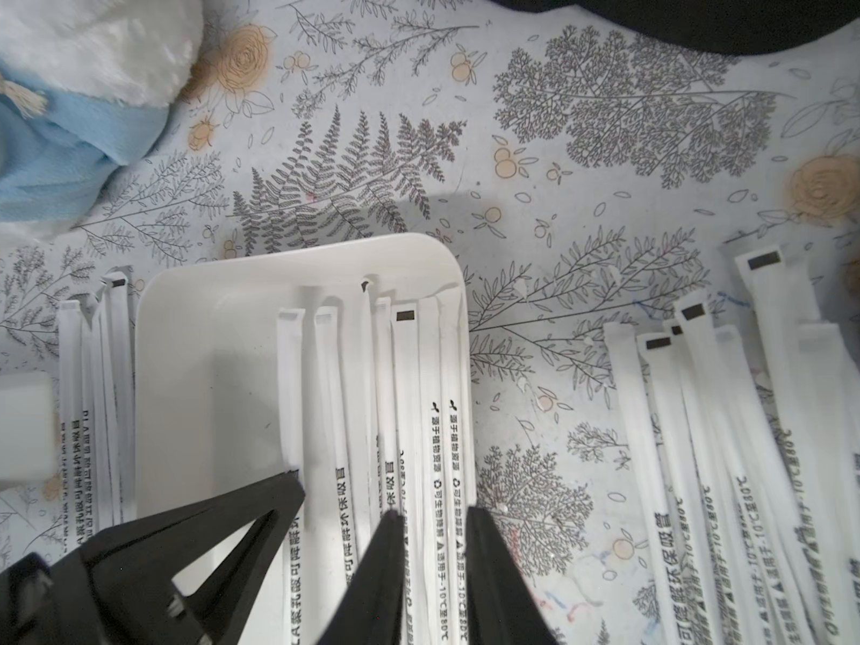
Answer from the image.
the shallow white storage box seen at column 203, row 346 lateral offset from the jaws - left 0.15 m
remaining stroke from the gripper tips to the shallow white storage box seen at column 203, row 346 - 0.14 m
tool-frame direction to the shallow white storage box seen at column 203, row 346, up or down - down
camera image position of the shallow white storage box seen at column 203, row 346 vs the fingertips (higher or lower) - higher
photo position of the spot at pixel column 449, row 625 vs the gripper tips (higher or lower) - lower
